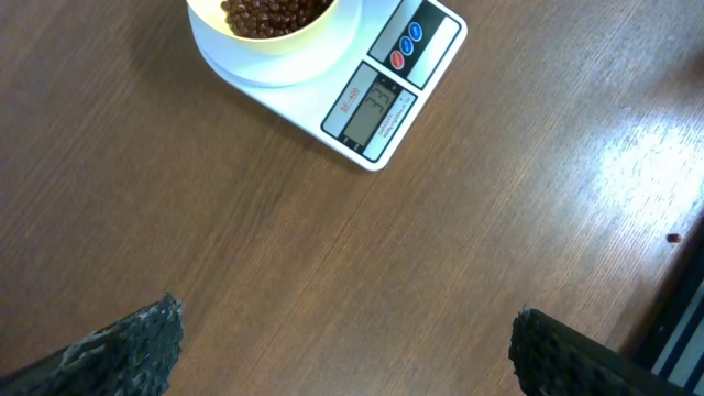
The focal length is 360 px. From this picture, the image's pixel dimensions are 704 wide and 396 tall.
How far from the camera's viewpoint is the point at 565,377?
7.7 centimetres

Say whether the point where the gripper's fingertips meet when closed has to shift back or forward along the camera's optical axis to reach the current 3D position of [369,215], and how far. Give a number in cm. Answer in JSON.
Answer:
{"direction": "forward", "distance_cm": 21.2}

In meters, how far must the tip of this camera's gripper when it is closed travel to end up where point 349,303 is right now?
0.213

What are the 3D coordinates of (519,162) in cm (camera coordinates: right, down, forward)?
(14.4, -3.2, 30.6)

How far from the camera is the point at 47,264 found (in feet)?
1.025

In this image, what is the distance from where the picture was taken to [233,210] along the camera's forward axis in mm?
311

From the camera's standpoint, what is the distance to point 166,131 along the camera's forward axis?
0.319 meters

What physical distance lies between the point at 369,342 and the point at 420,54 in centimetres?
24.5

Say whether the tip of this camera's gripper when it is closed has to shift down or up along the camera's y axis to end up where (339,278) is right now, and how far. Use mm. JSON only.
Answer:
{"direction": "down", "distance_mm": 34}

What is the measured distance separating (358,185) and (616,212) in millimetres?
221

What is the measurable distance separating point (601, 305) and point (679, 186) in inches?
4.79

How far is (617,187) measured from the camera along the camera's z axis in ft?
0.991

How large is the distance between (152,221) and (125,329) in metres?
0.270

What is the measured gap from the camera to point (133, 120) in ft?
1.052

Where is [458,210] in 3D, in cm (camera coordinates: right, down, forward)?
(9.0, 1.0, 30.5)

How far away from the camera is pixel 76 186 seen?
1.041 feet

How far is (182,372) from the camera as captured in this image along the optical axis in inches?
11.86

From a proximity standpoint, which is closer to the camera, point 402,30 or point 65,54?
point 402,30

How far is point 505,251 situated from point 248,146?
0.785 feet

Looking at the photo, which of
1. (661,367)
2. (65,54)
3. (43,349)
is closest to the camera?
(661,367)

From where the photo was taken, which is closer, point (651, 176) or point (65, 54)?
point (651, 176)

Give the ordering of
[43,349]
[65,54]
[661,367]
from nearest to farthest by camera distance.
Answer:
[661,367] < [43,349] < [65,54]

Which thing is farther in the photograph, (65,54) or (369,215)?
(65,54)

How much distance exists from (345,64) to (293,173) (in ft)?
0.333

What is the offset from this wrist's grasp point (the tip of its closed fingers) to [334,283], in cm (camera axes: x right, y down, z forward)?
(-1.4, 3.8, 20.8)

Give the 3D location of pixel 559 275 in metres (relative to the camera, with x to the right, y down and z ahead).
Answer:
(0.174, 0.064, 0.298)

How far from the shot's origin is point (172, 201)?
31.3 centimetres
